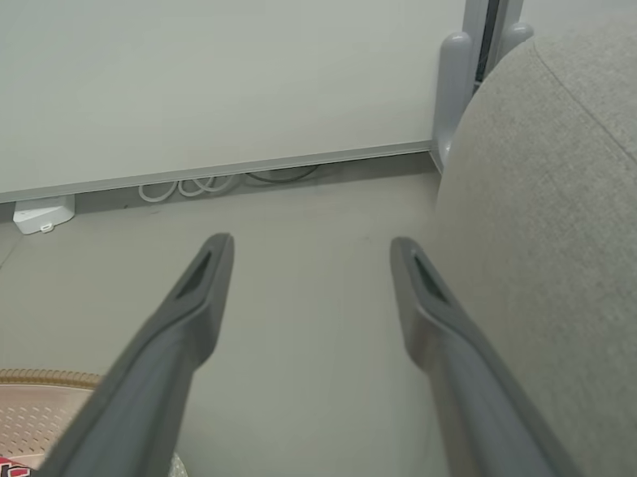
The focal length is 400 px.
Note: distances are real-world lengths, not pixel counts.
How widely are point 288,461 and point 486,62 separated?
0.552m

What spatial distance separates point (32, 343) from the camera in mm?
522

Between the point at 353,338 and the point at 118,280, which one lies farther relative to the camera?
the point at 118,280

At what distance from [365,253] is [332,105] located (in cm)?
21.8

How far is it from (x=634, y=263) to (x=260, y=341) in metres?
0.415

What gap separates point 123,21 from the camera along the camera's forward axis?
46.2cm

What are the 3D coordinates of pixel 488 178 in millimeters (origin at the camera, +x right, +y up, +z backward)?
(108, 38, -252)

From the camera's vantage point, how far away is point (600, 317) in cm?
15.5

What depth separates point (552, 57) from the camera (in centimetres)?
23.7

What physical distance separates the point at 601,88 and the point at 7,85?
0.652 m

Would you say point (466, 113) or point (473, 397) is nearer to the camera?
point (473, 397)

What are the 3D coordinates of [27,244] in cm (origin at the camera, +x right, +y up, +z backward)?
(-49.6, -1.0, -65.9)

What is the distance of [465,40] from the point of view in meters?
0.500

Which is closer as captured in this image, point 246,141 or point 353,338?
point 353,338

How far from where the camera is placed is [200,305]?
0.267ft

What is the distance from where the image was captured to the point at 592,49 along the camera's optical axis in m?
0.220

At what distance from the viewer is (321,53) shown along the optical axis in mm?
507
